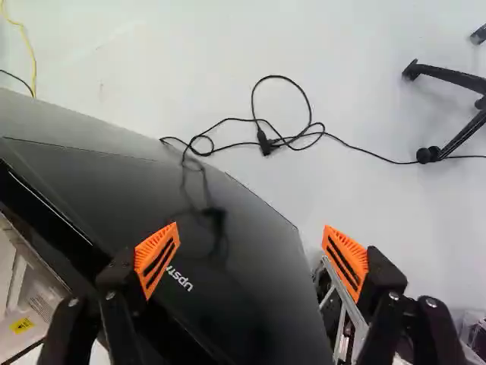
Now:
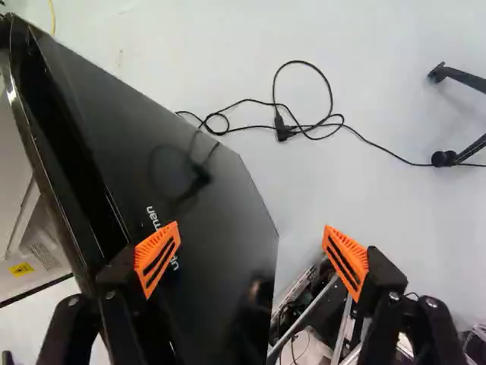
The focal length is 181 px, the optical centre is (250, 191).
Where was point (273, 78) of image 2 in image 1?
[251, 95]
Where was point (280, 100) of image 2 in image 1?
[260, 116]
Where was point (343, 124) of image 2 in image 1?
[324, 132]
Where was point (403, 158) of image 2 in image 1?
[388, 158]
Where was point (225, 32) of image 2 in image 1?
[199, 55]
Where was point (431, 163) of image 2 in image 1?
[416, 160]
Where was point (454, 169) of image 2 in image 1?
[440, 164]
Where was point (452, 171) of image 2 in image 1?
[439, 165]
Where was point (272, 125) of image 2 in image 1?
[256, 140]
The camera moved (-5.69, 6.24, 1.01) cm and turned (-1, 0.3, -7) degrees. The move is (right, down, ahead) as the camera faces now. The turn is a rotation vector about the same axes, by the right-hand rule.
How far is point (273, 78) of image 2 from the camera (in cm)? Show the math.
Match in image 1: (251, 95)
Lens distortion: small
With the camera's turn undone = (251, 95) rotated by (1, -0.3, 7) degrees = (262, 92)
Parallax in y = 92 - 78 = 14 px
Pixels from centre = 92 - 191 = -99 px
Depth = (focal length · move down - pixels from centre · move ahead) / parallax = (181 · 6.24 - (-99) · 1.01) / 14 = (1129.44 - (-99.99)) / 14 = 1229.43 / 14 = 87.8 cm
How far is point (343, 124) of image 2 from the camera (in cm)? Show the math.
Match in image 1: (324, 132)
Lens distortion: small
With the camera's turn undone = (324, 132) rotated by (1, -0.3, 7) degrees = (330, 138)
Parallax in y = 138 - 124 = 14 px
Pixels from centre = 138 - 191 = -53 px
Depth = (focal length · move down - pixels from centre · move ahead) / parallax = (181 · 6.24 - (-53) · 1.01) / 14 = (1129.44 - (-53.53)) / 14 = 1182.97 / 14 = 84.5 cm
